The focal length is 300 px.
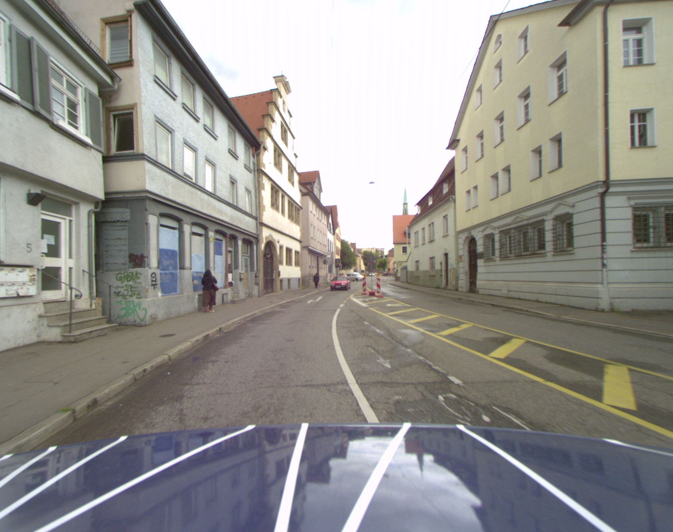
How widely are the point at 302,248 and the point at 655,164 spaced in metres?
22.9

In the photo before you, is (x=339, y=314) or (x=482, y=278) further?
(x=482, y=278)

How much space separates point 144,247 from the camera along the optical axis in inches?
324

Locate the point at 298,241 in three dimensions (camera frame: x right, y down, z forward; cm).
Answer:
(-375, -221, 2780)

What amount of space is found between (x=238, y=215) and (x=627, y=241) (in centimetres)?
1575

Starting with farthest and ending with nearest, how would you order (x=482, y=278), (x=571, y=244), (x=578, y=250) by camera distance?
1. (x=482, y=278)
2. (x=571, y=244)
3. (x=578, y=250)

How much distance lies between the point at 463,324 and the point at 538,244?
7.91 meters

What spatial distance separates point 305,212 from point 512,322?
24.2 metres

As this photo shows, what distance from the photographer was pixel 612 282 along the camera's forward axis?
1163 centimetres

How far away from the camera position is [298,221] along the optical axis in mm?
27415

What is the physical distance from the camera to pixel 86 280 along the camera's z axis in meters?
7.40

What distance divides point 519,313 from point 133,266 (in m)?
14.1

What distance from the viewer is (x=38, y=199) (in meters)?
6.20

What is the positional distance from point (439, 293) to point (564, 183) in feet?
35.8

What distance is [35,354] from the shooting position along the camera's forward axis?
214 inches

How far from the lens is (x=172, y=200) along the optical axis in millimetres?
9613

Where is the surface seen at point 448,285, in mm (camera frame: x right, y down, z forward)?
(9096, 1606, 26208)

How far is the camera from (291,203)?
25.9 m

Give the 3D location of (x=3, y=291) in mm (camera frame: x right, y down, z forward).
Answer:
(-6412, 485, 5139)

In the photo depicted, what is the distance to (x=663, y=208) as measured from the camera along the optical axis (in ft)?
38.6

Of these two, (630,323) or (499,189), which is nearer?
(630,323)

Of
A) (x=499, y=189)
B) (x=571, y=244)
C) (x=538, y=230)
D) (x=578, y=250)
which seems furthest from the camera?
(x=499, y=189)

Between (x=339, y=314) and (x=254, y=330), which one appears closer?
(x=254, y=330)
